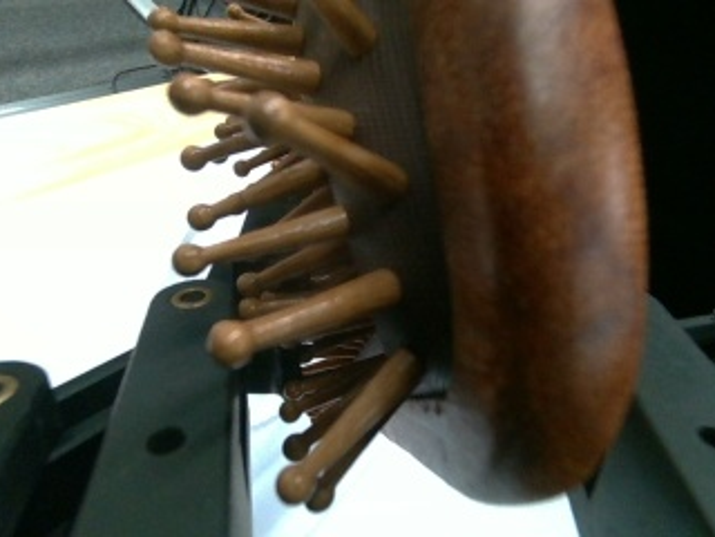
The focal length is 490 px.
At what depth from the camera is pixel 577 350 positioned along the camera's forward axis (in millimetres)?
50

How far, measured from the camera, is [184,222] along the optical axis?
15.26 inches

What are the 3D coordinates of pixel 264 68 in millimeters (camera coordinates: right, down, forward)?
(-15, -31, 76)

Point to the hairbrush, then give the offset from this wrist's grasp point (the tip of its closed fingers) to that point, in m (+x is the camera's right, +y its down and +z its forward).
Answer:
(499,249), offset (0.013, 0.003, -0.056)

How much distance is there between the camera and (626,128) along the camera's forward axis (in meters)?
0.049

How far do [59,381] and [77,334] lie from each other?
0.032 meters

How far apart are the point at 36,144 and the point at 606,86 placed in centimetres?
44.0

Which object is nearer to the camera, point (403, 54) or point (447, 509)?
point (403, 54)

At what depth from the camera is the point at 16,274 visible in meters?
0.309

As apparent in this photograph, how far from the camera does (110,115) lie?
0.423 m

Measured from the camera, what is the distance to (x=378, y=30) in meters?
0.064

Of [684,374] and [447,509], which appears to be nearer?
[684,374]

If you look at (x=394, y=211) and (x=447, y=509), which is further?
(x=447, y=509)

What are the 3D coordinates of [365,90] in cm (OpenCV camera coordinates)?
(0.1, -2.5, 6.9)

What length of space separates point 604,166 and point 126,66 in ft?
5.297

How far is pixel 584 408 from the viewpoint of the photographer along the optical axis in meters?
0.052

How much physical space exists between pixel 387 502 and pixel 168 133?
0.358m

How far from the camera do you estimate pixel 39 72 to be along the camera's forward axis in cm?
125.0
